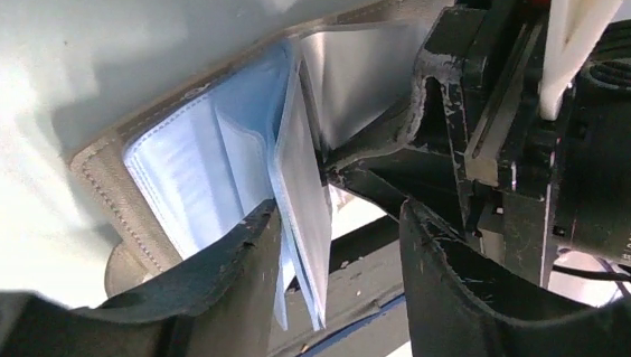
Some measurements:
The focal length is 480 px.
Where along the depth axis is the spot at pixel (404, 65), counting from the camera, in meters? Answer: 0.198 metres
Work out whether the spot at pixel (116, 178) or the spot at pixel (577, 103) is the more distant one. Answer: the spot at pixel (116, 178)
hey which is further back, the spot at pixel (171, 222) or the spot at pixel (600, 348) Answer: the spot at pixel (171, 222)
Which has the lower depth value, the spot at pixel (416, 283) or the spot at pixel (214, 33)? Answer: the spot at pixel (416, 283)
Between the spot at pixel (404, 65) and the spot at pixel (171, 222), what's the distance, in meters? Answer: 0.110 metres
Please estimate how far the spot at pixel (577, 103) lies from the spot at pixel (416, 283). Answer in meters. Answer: 0.060 metres
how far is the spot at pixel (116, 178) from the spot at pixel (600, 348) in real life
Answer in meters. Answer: 0.153 metres
